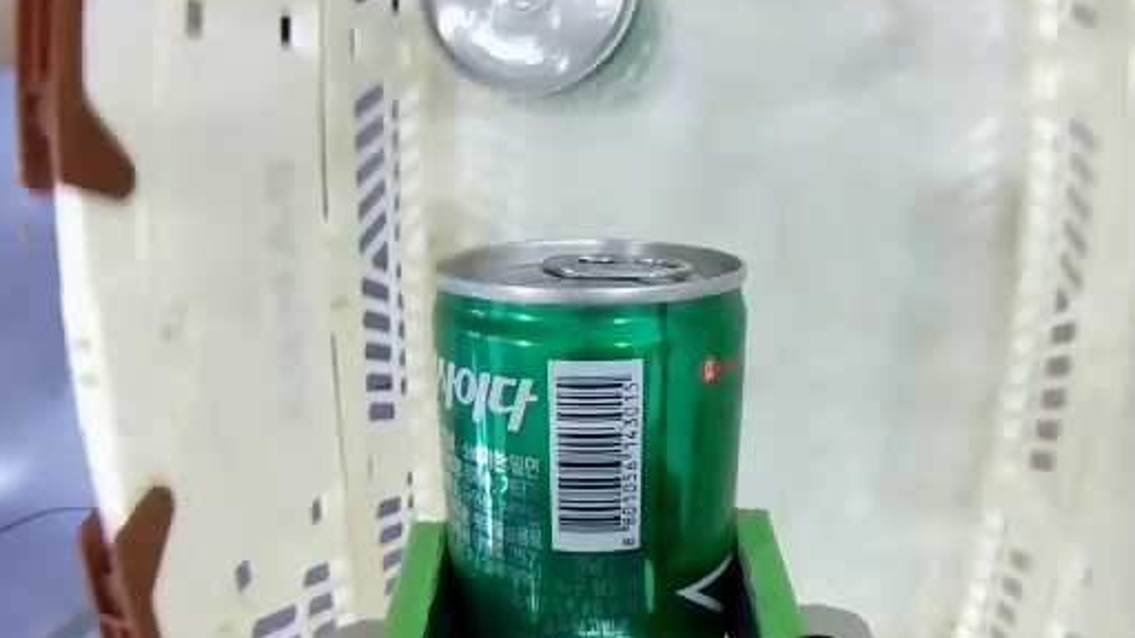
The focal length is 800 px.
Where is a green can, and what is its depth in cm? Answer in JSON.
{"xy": [588, 353], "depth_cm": 11.1}
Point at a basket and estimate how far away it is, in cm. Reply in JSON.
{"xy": [967, 76], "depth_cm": 27.1}
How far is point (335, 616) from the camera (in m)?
0.25
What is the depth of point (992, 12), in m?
0.26
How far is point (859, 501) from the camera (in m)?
0.32
